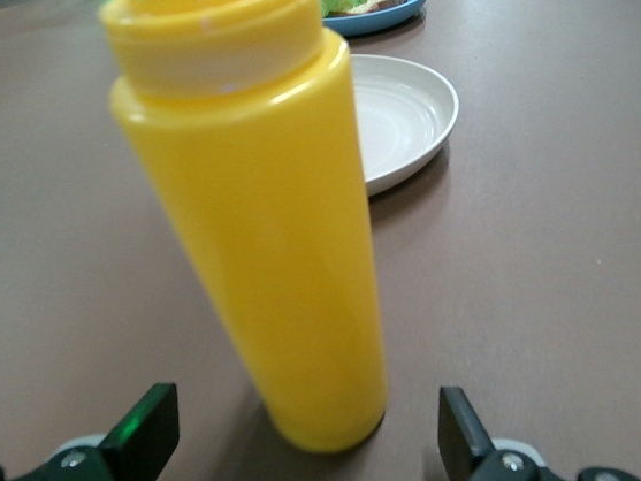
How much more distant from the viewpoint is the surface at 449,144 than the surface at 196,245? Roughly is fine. By about 20 centimetres.
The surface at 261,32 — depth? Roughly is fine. That's 7 centimetres.
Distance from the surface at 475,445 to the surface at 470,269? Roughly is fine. ~12 centimetres
